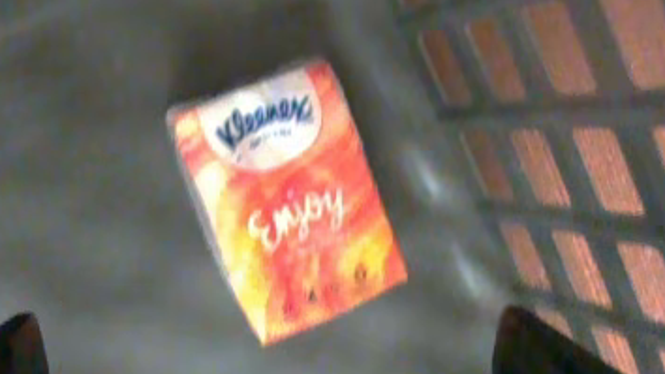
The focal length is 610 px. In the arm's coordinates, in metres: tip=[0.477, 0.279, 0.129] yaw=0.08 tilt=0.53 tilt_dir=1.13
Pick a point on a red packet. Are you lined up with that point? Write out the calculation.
Red packet: at (269, 149)
Where the gripper would land: (179, 232)
Error right in the image: about 0.022 m
Error up in the image: about 0.028 m
Image right, in the arm's axes = (cos(yaw), sin(yaw)) = (cos(0.08), sin(0.08)) = (0.997, 0.080)
Image up, in the arm's axes = (-sin(yaw), cos(yaw)) = (-0.080, 0.997)
Move = error right * image right + error up * image up = 0.022 * (0.997, 0.080) + 0.028 * (-0.080, 0.997) = (0.020, 0.030) m
New position = tip + move = (0.477, 0.279) + (0.020, 0.030) = (0.497, 0.309) m
Length of the move = sqrt(0.020^2 + 0.030^2) = 0.036 m
Lined up (within 0.02 m)? 0.036 >= 0.02, so no
